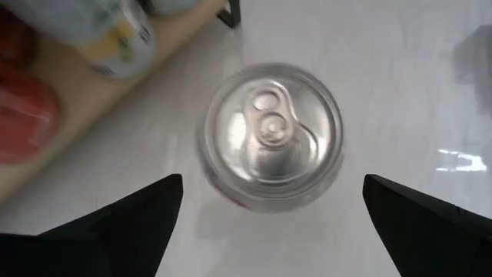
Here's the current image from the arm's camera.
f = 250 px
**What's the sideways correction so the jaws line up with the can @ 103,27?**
89 mm left

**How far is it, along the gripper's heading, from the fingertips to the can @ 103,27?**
approximately 50 mm

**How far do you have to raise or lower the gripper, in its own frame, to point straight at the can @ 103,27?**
68 mm up

